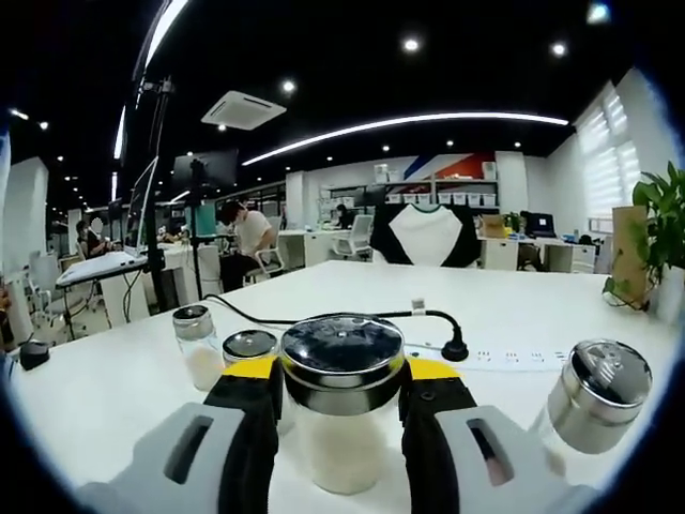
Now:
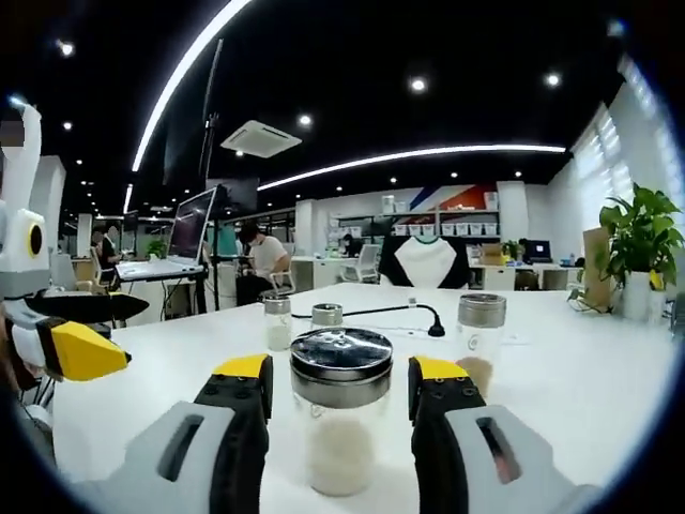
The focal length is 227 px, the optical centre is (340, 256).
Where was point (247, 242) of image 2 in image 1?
[232, 219]
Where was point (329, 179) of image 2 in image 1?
[318, 149]
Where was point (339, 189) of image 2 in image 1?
[330, 159]
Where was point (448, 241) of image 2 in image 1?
[453, 211]
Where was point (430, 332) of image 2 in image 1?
[447, 354]
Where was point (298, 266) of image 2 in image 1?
[288, 240]
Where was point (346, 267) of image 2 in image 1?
[338, 239]
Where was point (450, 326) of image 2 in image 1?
[470, 335]
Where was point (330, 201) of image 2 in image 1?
[321, 172]
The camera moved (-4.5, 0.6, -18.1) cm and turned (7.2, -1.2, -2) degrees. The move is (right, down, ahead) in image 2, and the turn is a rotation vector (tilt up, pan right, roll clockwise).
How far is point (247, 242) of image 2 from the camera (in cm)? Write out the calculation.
Match in image 1: (232, 219)
Lens distortion: too large to triangulate
Depth by eye ~ 231.4 cm
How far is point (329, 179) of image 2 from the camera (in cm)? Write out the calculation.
Match in image 1: (318, 149)
Lens distortion: too large to triangulate
Depth by eye ~ 549.9 cm
